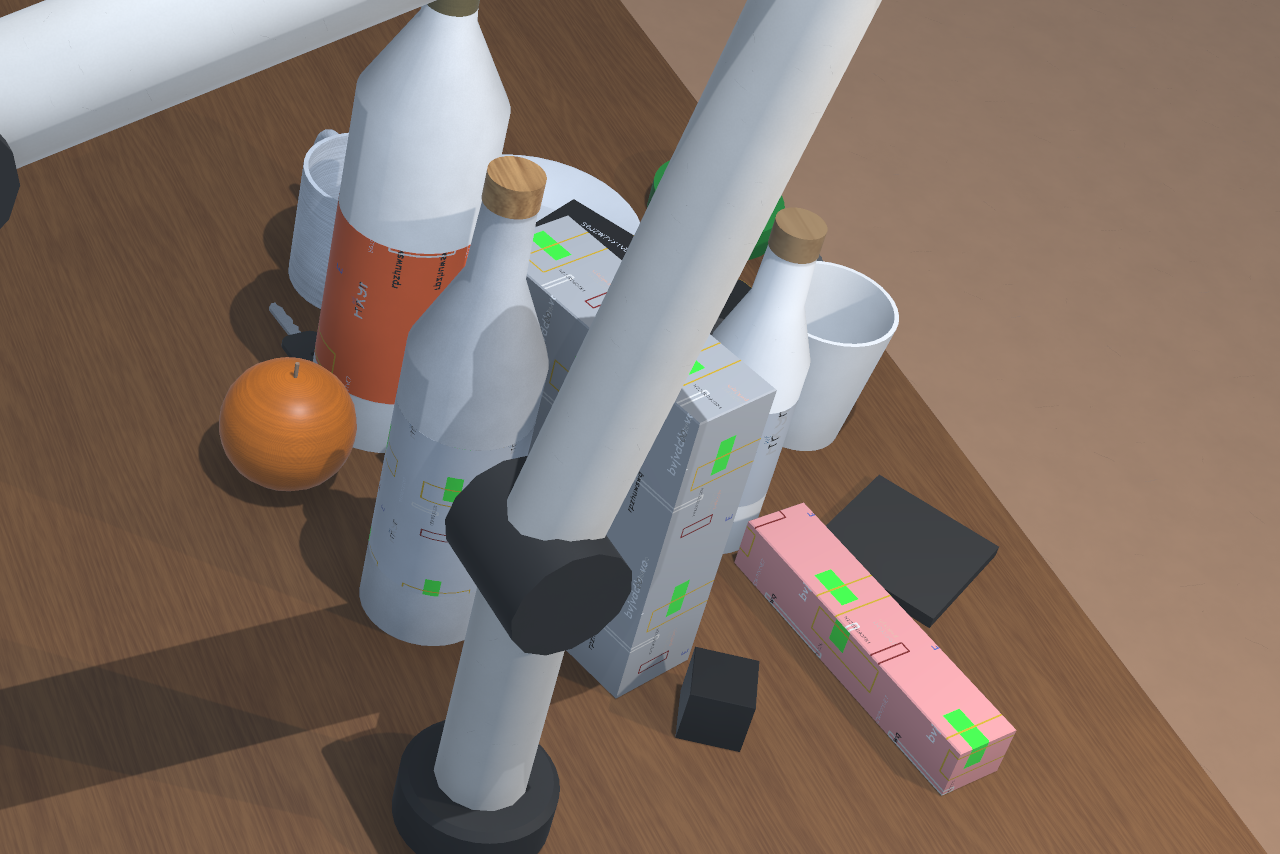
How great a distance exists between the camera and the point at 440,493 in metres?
1.211

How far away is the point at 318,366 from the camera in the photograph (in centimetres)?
134.1

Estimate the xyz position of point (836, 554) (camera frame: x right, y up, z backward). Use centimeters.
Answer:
(11.8, -7.6, -136.3)

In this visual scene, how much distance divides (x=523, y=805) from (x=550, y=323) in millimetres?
255

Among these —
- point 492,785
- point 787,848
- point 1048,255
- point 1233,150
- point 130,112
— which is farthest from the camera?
point 1233,150

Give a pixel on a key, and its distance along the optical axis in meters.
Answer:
(295, 337), 1.460 meters

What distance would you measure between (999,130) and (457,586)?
219.4 centimetres

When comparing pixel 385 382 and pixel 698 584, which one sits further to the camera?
pixel 385 382

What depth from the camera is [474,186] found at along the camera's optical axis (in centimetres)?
128.6

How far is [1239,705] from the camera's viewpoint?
8.131 feet

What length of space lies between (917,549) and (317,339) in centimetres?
39.5

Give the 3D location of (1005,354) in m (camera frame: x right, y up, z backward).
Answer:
(0.463, 0.092, -2.880)

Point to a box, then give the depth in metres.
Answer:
[874,648], 1.308 metres

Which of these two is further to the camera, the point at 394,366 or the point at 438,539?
the point at 394,366

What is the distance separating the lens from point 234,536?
51.90 inches

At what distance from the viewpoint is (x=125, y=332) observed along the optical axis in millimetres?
1433

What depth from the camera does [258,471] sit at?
51.93 inches

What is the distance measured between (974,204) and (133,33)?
2444 millimetres

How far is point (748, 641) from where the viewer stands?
134.4 cm
